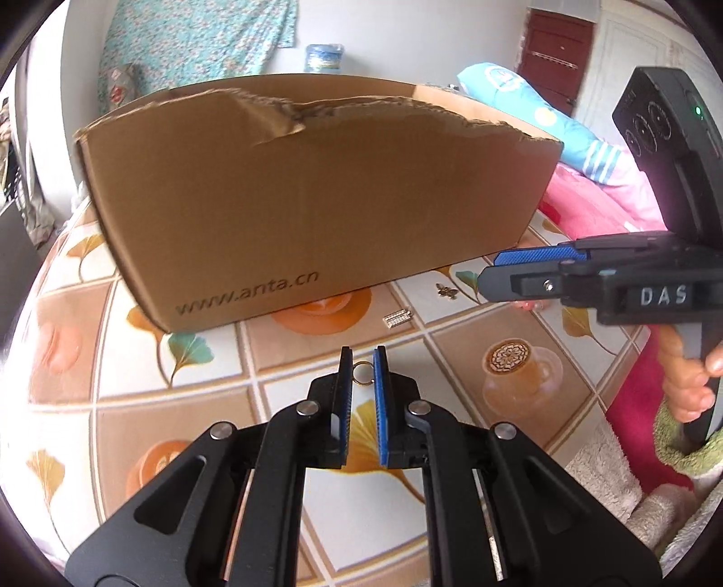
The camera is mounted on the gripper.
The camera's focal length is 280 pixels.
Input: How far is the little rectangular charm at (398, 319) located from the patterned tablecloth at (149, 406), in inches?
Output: 5.7
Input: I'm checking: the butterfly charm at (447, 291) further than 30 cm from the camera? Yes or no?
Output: no
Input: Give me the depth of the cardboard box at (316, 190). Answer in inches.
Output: 4.2
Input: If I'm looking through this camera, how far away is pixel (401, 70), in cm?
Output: 172.6
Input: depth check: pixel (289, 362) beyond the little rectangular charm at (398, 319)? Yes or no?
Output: no
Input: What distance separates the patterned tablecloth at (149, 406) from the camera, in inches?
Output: 3.8
